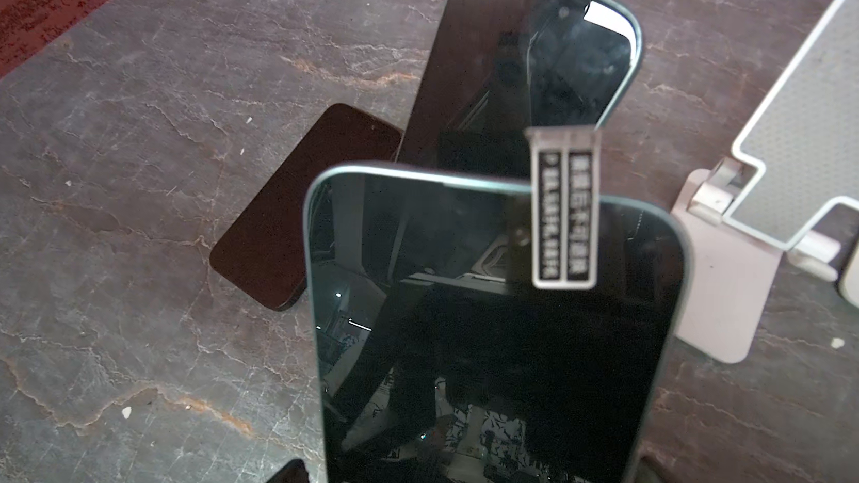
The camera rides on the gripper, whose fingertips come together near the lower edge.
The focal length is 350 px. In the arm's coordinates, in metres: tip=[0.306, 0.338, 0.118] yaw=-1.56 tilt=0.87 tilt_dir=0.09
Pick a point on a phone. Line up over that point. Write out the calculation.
Phone: at (487, 382)
Spot straight below the gripper: (462, 480)
Gap right in the image ≈ 0.008 m
Gap up in the image ≈ 0.020 m
Image right, in the arm's axes = (cos(yaw), sin(yaw)) = (cos(-1.56), sin(-1.56)) = (0.011, -1.000)
Image up, in the arm's axes = (-sin(yaw), cos(yaw)) = (1.000, 0.011)
Move = gap right · image right + gap up · image up = 0.008 · (0.011, -1.000) + 0.020 · (1.000, 0.011) = (0.020, -0.008) m
New position = tip + move = (0.306, 0.338) + (0.020, -0.008) = (0.326, 0.330) m
Length of the move = √(0.020² + (-0.008)²) = 0.022 m
Lined up already (within 0.02 m)? 0.022 ≥ 0.02, so no
